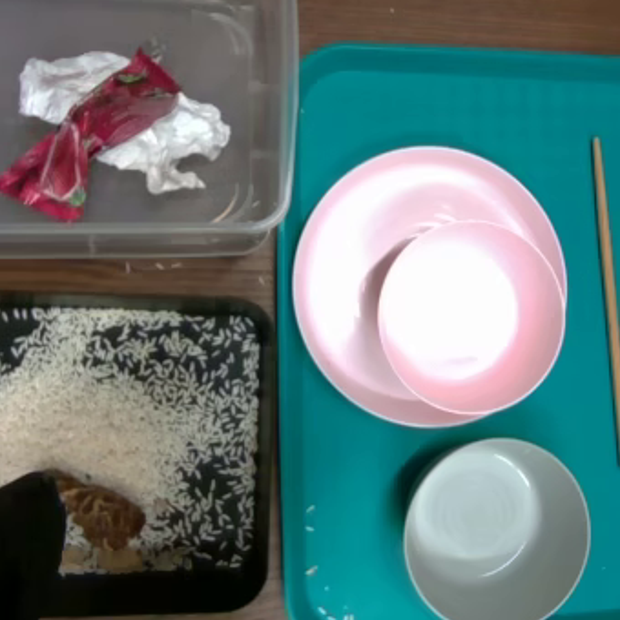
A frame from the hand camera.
Between the bowl @ (498, 515) and the red wrapper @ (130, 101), the closer to the fingers is the red wrapper.
